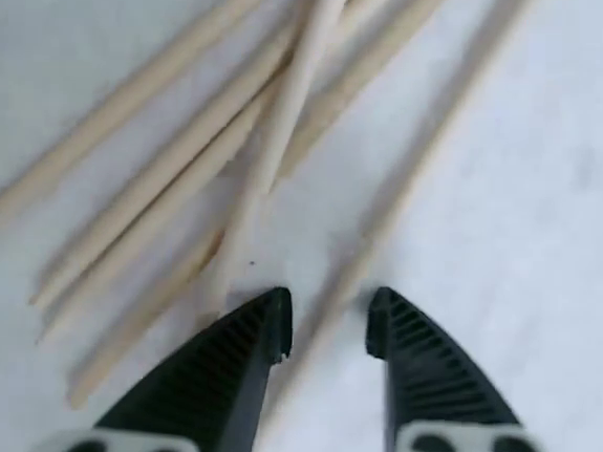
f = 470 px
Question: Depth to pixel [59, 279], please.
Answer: 12.9 centimetres

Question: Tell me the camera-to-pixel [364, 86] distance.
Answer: 12.5 centimetres

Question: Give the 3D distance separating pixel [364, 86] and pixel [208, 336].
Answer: 7.4 centimetres

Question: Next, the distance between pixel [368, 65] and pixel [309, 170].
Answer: 3.1 centimetres

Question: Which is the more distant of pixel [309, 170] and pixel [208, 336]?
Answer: Pixel [309, 170]

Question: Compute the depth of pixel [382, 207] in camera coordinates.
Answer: 13.6 centimetres

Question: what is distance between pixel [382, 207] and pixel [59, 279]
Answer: 9.1 centimetres

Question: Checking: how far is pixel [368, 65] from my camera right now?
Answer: 12.3 centimetres

